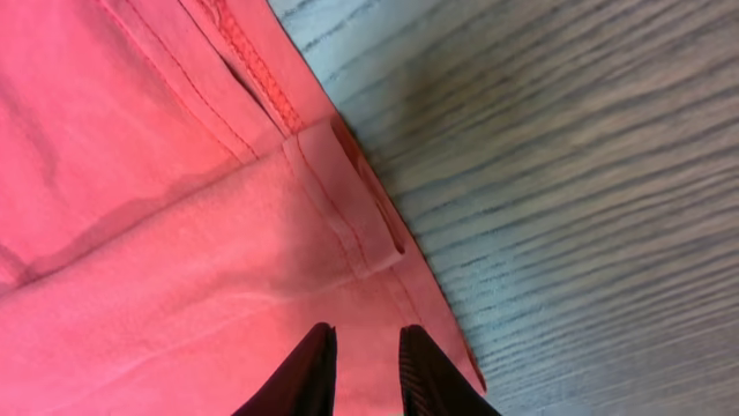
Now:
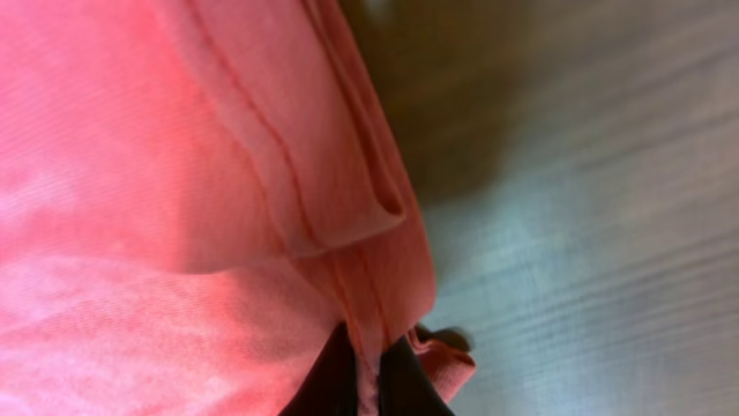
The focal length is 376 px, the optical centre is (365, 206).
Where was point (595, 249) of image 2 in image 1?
[510, 324]
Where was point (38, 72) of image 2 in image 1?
[239, 237]
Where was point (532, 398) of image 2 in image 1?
out of view
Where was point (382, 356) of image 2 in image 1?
on the gripper
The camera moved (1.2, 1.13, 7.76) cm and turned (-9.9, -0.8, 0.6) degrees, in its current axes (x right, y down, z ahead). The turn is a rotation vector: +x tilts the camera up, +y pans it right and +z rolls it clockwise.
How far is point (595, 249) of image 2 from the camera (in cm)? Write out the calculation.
In image 1: (510, 324)
Lens distortion: small
With the camera's turn undone = (510, 324) rotated by (9.9, 0.8, -0.6) degrees = (511, 255)
Shift in x = 511 - 595 = -84 px
Pixels from centre = 511 - 365 = 146 px
Depth = (focal length · move right - pixels from centre · move ahead) / shift = (376 · 1.2 - 146 · 7.76) / (-84) = (451.2 - 1132.96) / (-84) = -681.76 / (-84) = 8.1 cm
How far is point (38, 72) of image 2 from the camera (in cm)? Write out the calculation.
In image 1: (239, 237)
Lens distortion: small
With the camera's turn undone = (239, 237) rotated by (9.9, 0.8, -0.6) degrees = (245, 173)
Shift in x = 245 - 38 = 207 px
Pixels from centre = 245 - 365 = -120 px
Depth = (focal length · move right - pixels from centre · move ahead) / shift = (376 · 1.2 - (-120) · 7.76) / 207 = (451.2 - (-931.2)) / 207 = 1382.4 / 207 = 6.7 cm
